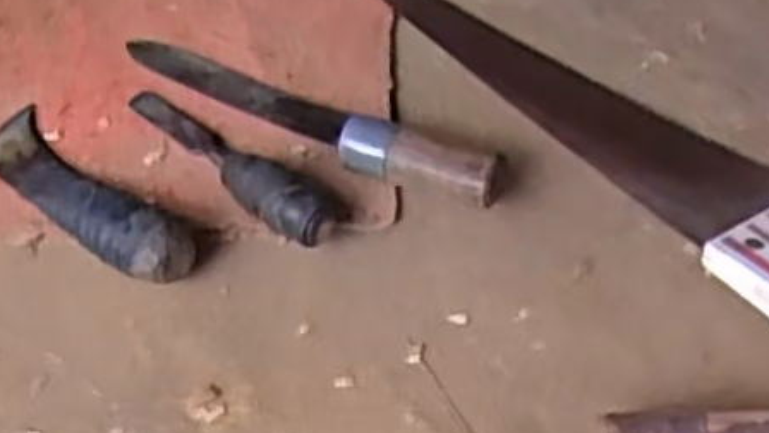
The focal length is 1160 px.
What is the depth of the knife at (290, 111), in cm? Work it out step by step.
Edge pixels: (130, 55), (498, 181)
Physical size parallel to the image plane ≈ 27.3 cm
Size in pixels = √((498 - 130)² + (181 - 55)²) = 389 px
Depth = focal length × physical size / size in pixels = 1160 × 27.3 / 389 = 81.4 cm
